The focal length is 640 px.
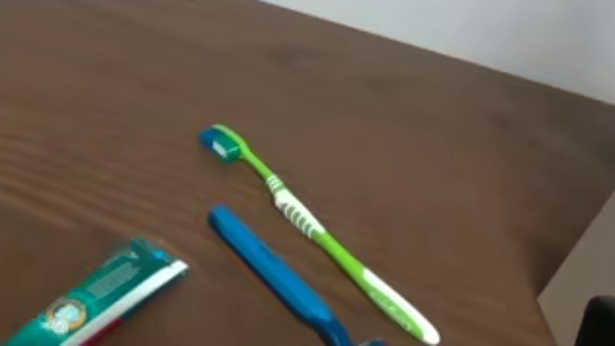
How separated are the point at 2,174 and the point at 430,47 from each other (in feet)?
1.386

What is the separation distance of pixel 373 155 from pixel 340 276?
0.125 m

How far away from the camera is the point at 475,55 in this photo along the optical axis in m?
0.623

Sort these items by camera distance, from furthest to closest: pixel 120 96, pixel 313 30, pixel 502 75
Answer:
pixel 502 75 → pixel 313 30 → pixel 120 96

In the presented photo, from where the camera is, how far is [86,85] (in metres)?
0.419

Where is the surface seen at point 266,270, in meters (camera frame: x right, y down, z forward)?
(-0.021, 0.048, 0.322)

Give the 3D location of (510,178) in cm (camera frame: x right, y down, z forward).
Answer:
(14.8, 0.3, 48.0)

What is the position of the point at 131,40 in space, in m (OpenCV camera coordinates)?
(-0.139, -0.104, 0.482)

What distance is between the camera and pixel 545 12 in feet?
1.938

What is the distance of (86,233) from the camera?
1.055 feet

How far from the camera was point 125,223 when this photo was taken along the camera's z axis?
1.097 feet

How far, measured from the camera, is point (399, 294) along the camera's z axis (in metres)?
0.354

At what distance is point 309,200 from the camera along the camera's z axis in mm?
393

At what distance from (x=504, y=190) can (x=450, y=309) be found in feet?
0.460

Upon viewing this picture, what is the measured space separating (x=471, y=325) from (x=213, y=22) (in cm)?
33.3

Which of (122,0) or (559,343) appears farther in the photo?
(122,0)

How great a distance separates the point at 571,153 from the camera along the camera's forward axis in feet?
1.762

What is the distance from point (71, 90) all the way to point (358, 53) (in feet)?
0.875

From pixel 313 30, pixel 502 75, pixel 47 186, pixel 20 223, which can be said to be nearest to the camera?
pixel 20 223

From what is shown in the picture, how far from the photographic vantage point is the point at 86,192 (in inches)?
13.52

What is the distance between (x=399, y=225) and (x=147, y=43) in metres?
0.240

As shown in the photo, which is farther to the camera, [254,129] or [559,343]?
[254,129]
